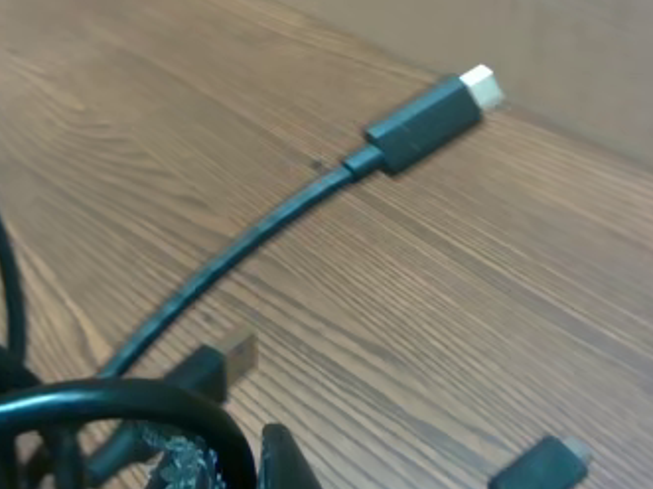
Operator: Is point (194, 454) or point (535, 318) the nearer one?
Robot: Closer: point (194, 454)
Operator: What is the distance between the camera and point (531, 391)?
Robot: Around 362 mm.
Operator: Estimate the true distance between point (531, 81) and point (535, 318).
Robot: Roughly 222 mm in a straight line.
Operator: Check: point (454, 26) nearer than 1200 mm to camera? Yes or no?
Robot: Yes.
